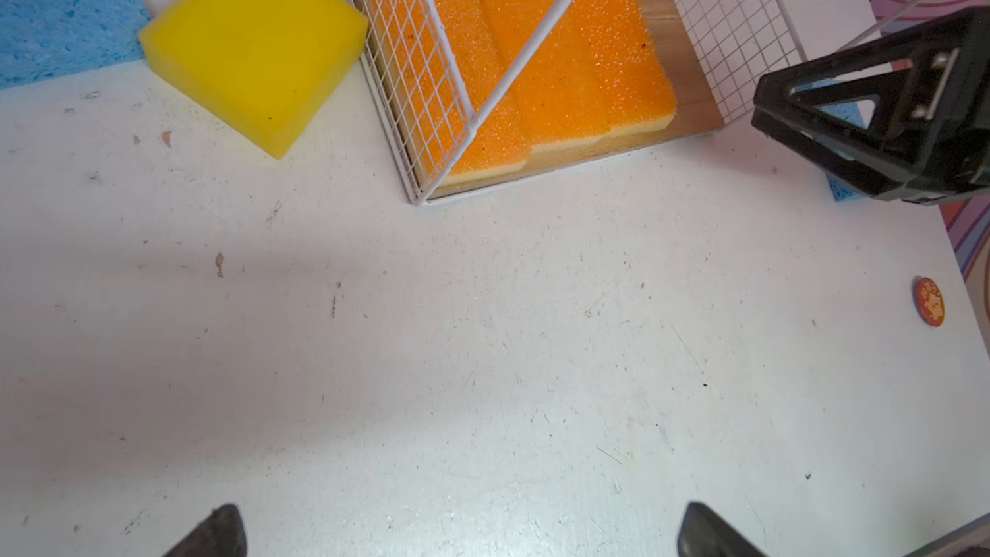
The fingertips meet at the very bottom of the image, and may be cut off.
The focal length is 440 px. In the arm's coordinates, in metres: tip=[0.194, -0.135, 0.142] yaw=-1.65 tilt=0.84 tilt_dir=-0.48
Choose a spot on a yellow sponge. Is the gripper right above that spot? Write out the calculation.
Yellow sponge: at (256, 41)
Going straight down, the gripper lands at: (341, 471)
Offset right in the image ≈ -0.060 m
Offset up in the image ≈ 0.191 m
Image right, in the arm's axes = (cos(yaw), sin(yaw)) = (cos(-1.65), sin(-1.65)) = (-0.079, -0.997)
Image up, in the arm's axes = (-sin(yaw), cos(yaw)) = (0.997, -0.079)
Move = offset right × image right + offset up × image up = -0.060 × (-0.079, -0.997) + 0.191 × (0.997, -0.079) = (0.195, 0.045) m
New position = tip + move = (0.194, -0.135) + (0.195, 0.045) = (0.389, -0.090) m
Length of the move = √(0.195² + 0.045²) = 0.200 m
Lined up (within 0.02 m)? 0.200 ≥ 0.02, so no
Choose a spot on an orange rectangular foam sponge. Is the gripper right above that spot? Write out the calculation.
Orange rectangular foam sponge: at (638, 93)
Going straight down, the gripper lands at: (341, 471)
Offset right in the image ≈ 0.181 m
Offset up in the image ≈ 0.227 m
Image right, in the arm's axes = (cos(yaw), sin(yaw)) = (cos(-1.65), sin(-1.65)) = (-0.079, -0.997)
Image up, in the arm's axes = (-sin(yaw), cos(yaw)) = (0.997, -0.079)
Move = offset right × image right + offset up × image up = 0.181 × (-0.079, -0.997) + 0.227 × (0.997, -0.079) = (0.212, -0.198) m
New position = tip + move = (0.194, -0.135) + (0.212, -0.198) = (0.406, -0.333) m
Length of the move = √(0.212² + (-0.198)²) = 0.290 m
Lined up (within 0.02 m)? 0.290 ≥ 0.02, so no
